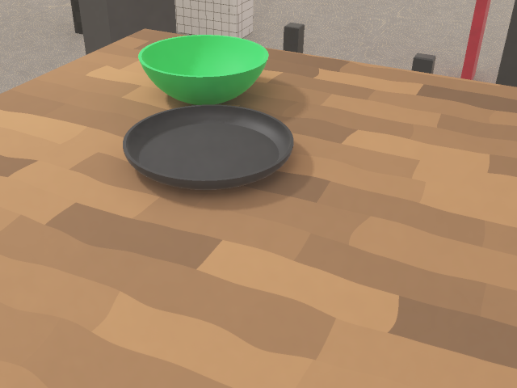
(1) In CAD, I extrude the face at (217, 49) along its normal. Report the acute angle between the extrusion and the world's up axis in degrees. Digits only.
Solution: 63
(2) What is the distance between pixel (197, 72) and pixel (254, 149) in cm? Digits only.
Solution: 17.1
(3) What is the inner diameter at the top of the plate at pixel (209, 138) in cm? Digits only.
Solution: 12.6
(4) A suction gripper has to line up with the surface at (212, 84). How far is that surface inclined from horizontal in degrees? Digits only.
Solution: 67
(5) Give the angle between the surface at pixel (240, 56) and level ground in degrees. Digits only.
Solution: 60
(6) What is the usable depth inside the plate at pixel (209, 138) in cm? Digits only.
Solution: 1.2
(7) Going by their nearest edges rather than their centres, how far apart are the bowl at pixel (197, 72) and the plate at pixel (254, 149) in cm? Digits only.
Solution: 1.4
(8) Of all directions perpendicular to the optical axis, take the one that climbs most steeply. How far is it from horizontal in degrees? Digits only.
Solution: 58
